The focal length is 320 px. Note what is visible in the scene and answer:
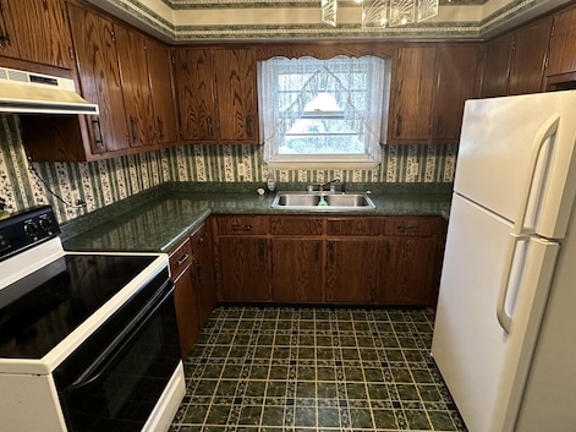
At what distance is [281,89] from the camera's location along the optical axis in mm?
2900

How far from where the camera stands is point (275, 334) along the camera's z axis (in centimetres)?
251

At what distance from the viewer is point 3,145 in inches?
63.6

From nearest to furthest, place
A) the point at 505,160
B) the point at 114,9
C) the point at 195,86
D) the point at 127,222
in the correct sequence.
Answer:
1. the point at 505,160
2. the point at 114,9
3. the point at 127,222
4. the point at 195,86

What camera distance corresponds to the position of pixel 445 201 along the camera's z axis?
2.68 metres

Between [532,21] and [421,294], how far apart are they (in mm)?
2062

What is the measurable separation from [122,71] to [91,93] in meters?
0.38

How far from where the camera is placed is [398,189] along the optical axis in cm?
299

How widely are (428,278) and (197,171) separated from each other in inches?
90.7

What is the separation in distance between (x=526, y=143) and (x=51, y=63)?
2071mm

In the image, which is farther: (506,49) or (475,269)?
(506,49)

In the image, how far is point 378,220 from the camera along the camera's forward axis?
2.52 metres

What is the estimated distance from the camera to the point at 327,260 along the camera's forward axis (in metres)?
2.65

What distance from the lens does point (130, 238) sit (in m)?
1.95

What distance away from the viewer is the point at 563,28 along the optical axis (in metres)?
1.67

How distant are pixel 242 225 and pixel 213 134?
2.80ft

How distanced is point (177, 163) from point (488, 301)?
9.05 ft

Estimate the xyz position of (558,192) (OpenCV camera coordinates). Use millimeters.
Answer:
(920, -79, 1048)

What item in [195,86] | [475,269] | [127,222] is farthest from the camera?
[195,86]

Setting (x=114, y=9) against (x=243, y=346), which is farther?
(x=243, y=346)

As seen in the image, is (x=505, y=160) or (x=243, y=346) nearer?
(x=505, y=160)

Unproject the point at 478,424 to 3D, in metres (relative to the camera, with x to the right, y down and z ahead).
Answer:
(0.91, 0.99, 1.51)

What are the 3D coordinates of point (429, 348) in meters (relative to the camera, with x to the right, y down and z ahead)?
(1.03, 0.95, 2.30)
